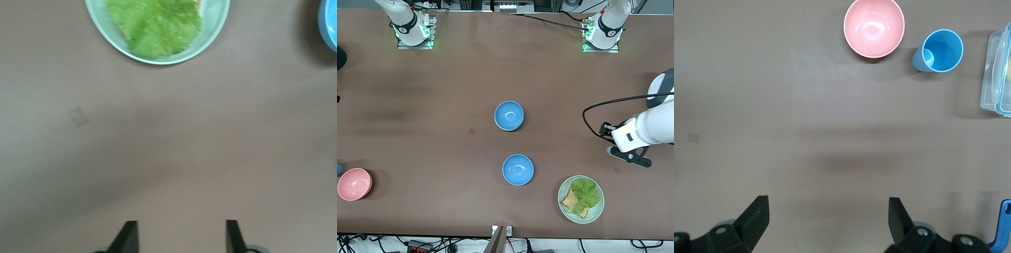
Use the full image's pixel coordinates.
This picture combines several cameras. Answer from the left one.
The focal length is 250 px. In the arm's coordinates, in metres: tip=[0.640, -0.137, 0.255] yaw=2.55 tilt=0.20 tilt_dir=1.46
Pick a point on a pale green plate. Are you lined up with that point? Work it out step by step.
Pale green plate: pixel (215, 22)
Going straight down, the gripper lands at: (177, 135)
Offset right in the picture ≈ 0.063 m
Offset up in the picture ≈ 0.172 m
Picture right, in the arm's axes = (cos(yaw), sin(yaw)) = (cos(2.55), sin(2.55)) = (-0.830, 0.558)
Picture up, in the arm's axes = (-sin(yaw), cos(yaw)) = (-0.558, -0.830)
Move = offset right · picture right + offset up · picture up = 0.063 · (-0.830, 0.558) + 0.172 · (-0.558, -0.830) = (-0.148, -0.108) m
Goal = tip + move = (0.640, -0.137) + (-0.148, -0.108) = (0.492, -0.245) m
Length of the move = √((-0.148)² + (-0.108)²) = 0.183 m
Lined up (within 0.02 m)? 0.183 ≥ 0.02, so no
